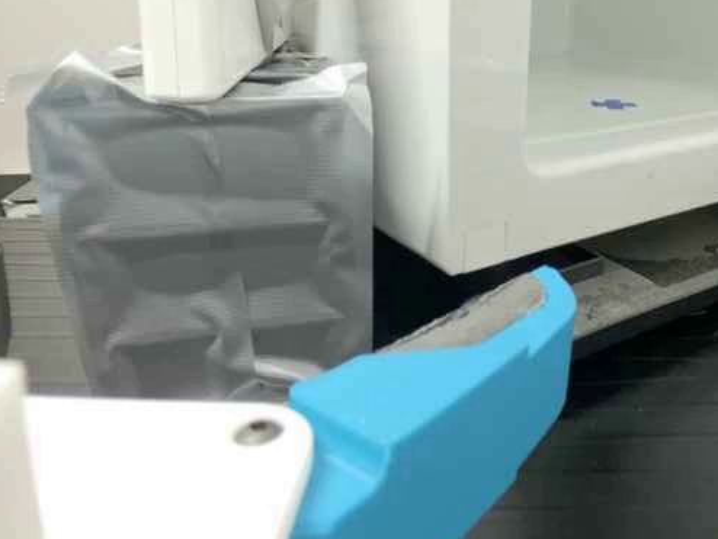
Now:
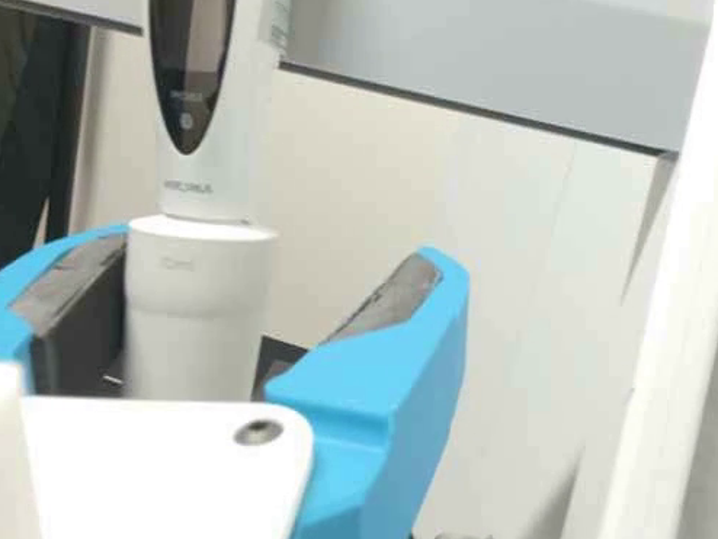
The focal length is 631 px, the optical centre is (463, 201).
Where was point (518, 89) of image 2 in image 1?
out of view
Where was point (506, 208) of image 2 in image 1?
out of view
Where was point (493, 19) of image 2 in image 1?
out of view
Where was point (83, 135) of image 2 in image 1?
out of view
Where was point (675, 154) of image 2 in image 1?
out of view
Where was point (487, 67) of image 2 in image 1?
out of view
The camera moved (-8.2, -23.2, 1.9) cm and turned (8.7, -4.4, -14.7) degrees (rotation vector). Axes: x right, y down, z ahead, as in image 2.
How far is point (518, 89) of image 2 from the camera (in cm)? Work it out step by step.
Match in image 1: out of view, so can't triangulate
Estimated depth ≈ 18.4 cm
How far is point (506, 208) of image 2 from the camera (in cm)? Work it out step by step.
Match in image 1: out of view, so can't triangulate
Estimated depth ≈ 37.2 cm
